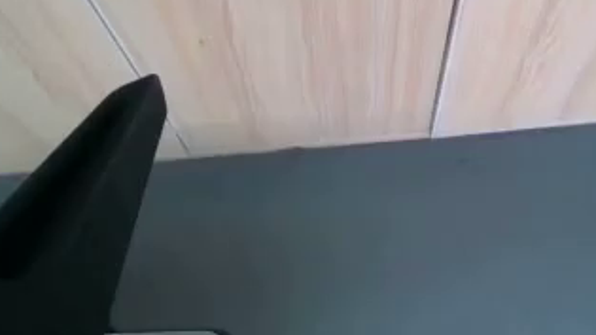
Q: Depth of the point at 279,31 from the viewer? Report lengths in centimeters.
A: 83.7 centimeters
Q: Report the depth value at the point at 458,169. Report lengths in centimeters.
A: 114.2 centimeters
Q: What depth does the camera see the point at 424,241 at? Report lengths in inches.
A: 43.3 inches
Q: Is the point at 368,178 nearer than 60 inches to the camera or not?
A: yes
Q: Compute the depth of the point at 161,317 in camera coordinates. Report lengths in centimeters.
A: 108.8 centimeters
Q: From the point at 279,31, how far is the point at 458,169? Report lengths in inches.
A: 19.1 inches
